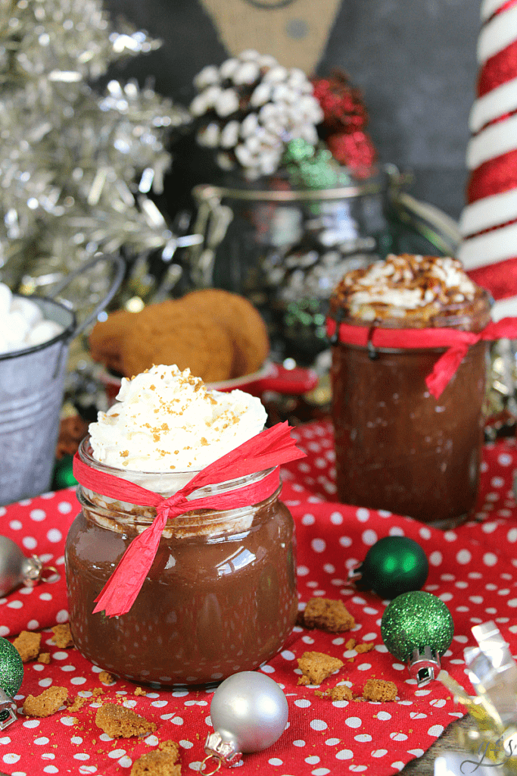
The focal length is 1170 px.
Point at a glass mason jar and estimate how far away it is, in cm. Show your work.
Position in the image: (303, 246)
Edges: (185, 273), (443, 216)
Apparent span = sqrt((443 - 185)^2 + (273 - 216)^2) = 264 px
Actual span: about 16.5 cm
Depth = focal length * actual span / apparent span = 1170 * 16.5 / 264 = 73.1 cm
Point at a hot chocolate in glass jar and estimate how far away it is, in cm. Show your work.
Position in the image: (197, 550)
Edges: (163, 366), (195, 683)
Apparent span = sqrt((195 - 163)^2 + (683 - 366)^2) = 319 px
Actual span: about 11.2 cm
Depth = focal length * actual span / apparent span = 1170 * 11.2 / 319 = 41.1 cm
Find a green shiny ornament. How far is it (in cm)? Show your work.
Position in the image: (418, 633)
Edges: (411, 592), (426, 683)
Apparent span = sqrt((426 - 411)^2 + (683 - 592)^2) = 92 px
Actual span: about 3.4 cm
Depth = focal length * actual span / apparent span = 1170 * 3.4 / 92 = 43.2 cm
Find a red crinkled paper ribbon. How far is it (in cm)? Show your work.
Position in the image: (179, 504)
Edges: (95, 599), (289, 433)
Apparent span = sqrt((289 - 95)^2 + (599 - 433)^2) = 255 px
Actual span: about 8.7 cm
Depth = focal length * actual span / apparent span = 1170 * 8.7 / 255 = 39.9 cm
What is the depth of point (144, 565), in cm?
39.4
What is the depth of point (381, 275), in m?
0.533
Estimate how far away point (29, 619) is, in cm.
46.4
